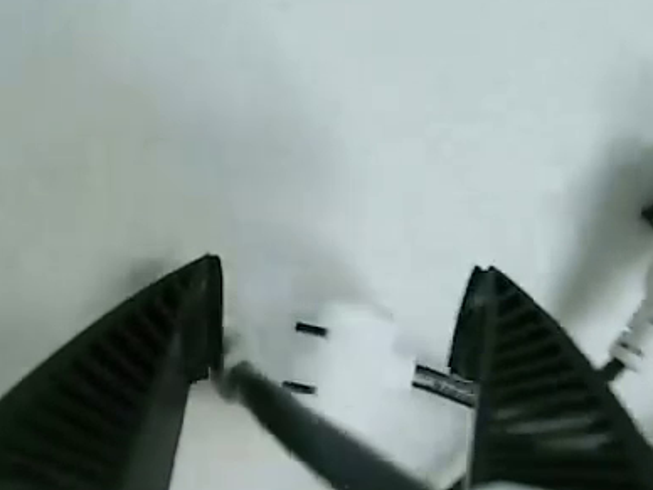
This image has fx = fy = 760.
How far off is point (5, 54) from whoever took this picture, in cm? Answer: 17.3 centimeters
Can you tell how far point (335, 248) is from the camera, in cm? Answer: 17.9 centimeters
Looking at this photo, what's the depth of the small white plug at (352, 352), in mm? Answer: 179 millimeters
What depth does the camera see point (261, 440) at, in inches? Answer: 6.9 inches
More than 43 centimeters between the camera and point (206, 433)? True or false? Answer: false
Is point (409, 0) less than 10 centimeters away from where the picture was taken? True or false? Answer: false
